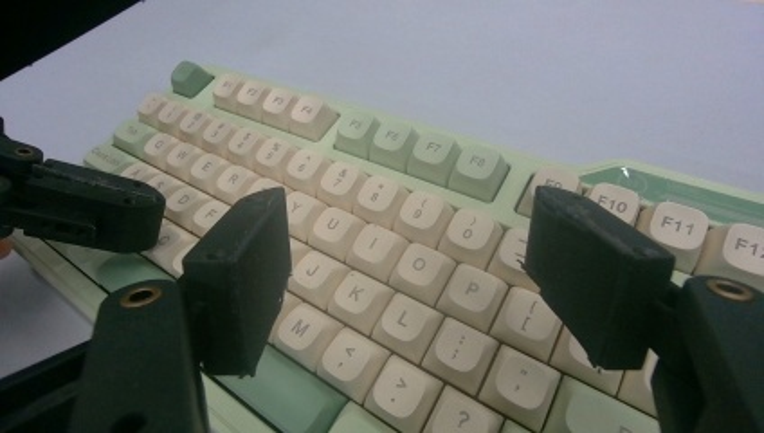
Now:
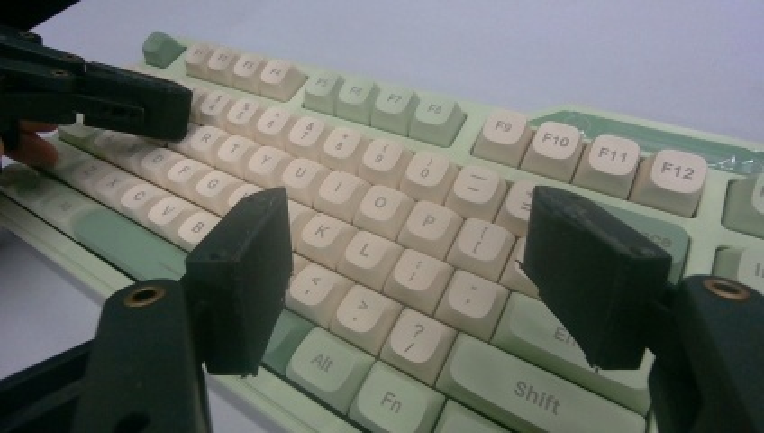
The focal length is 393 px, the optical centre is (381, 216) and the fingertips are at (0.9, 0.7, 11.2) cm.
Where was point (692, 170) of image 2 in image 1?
out of view
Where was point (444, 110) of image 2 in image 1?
[487, 164]
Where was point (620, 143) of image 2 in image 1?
[686, 212]
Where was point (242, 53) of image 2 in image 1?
[272, 87]
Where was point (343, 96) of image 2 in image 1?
[378, 141]
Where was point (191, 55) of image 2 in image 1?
[220, 87]
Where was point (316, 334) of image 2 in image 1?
[350, 414]
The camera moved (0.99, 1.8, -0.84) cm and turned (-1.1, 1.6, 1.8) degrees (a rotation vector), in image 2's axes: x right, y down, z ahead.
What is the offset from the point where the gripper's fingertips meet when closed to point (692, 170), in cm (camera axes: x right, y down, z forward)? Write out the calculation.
Match in image 1: out of view, so can't triangulate
Depth ≈ 12.0 cm
Right of the camera = (x - centre x) * depth / focal length = (692 - 381) * 12.0 / 393 = 9.5 cm
Down from the camera = (y - centre y) * depth / focal length = (170 - 216) * 12.0 / 393 = -1.4 cm
Offset = (right, down, depth) - fingertips = (9.5, -1.4, 12.0) - (0.9, 0.7, 11.2) = (8.6, -2.1, 0.8) cm
Between the fingers? no
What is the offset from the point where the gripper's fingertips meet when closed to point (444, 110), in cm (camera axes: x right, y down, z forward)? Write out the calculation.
Match in image 1: (487, 164)
Lens distortion: small
With the camera's turn undone = (487, 164) rotated by (1.1, -1.6, -1.8) degrees = (474, 154)
Parallax in y = 154 - 110 = 44 px
Pixels from centre = 154 - 216 = -62 px
Depth = (focal length * move down - pixels from centre * move ahead) / parallax = (393 * 1.8 - (-62) * (-0.84)) / 44 = (707.4 - 52.08) / 44 = 655.32 / 44 = 14.9 cm
Right of the camera = (x - centre x) * depth / focal length = (444 - 381) * 14.9 / 393 = 2.4 cm
Down from the camera = (y - centre y) * depth / focal length = (110 - 216) * 14.9 / 393 = -4.0 cm
Offset = (right, down, depth) - fingertips = (2.4, -4.0, 14.9) - (0.9, 0.7, 11.2) = (1.5, -4.7, 3.7) cm
Between the fingers? no
